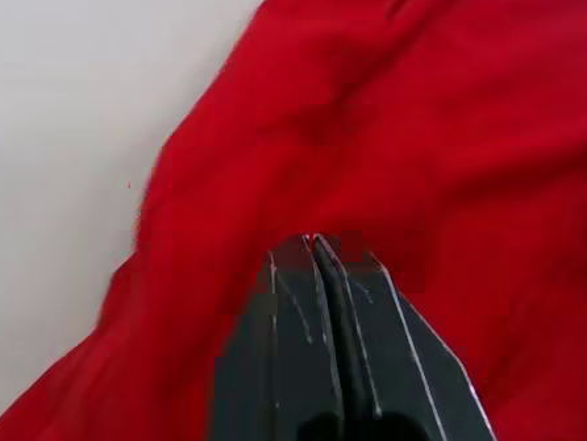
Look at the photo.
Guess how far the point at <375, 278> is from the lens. about 0.073 meters
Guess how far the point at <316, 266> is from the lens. about 0.076 meters
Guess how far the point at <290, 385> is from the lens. about 0.059 meters
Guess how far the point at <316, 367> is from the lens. about 0.061 meters
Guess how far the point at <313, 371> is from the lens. about 0.061 meters
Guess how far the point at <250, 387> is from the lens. about 0.061 meters
